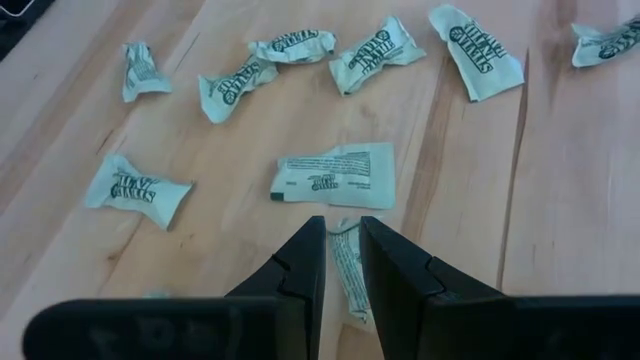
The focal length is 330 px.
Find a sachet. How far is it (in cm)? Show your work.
Position in the image: (349, 270)
Edges: (343, 218), (354, 316)
Size in the image = sqrt((354 - 343)^2 + (316 - 218)^2) = 99 px
True size: about 4.2 cm
Distance from the camera = focal length * true size / size in the image = 330 * 4.2 / 99 = 14.0 cm
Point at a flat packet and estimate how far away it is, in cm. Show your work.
Position in the image: (335, 173)
Edges: (275, 176), (395, 176)
Size in the image = 395 - 275 = 120 px
True size: about 6.0 cm
Distance from the camera = focal length * true size / size in the image = 330 * 6.0 / 120 = 16.5 cm
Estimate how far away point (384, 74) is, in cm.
19.0
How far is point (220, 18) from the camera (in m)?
0.232
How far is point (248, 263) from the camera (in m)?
0.156
